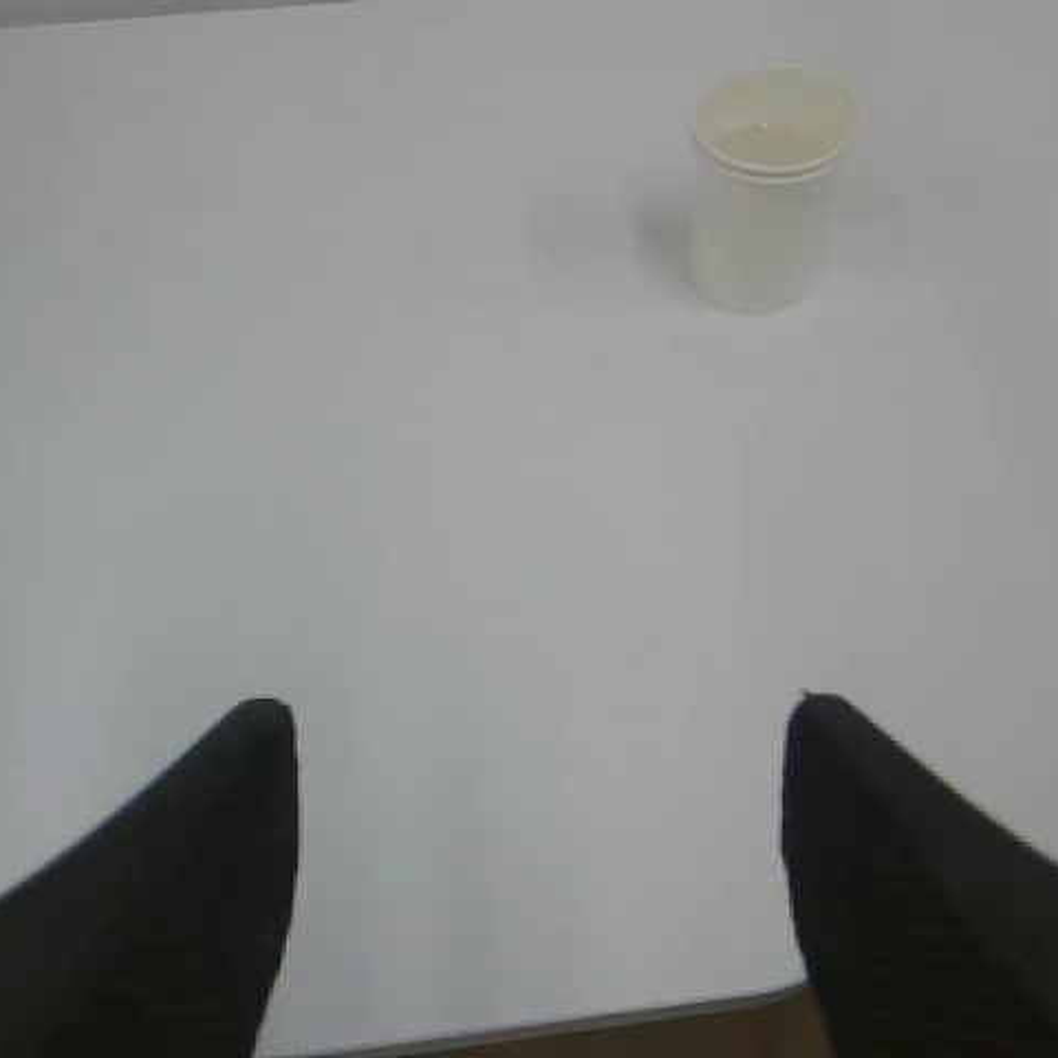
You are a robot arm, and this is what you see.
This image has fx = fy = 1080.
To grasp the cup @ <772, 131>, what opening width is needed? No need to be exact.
Just about 6 cm.
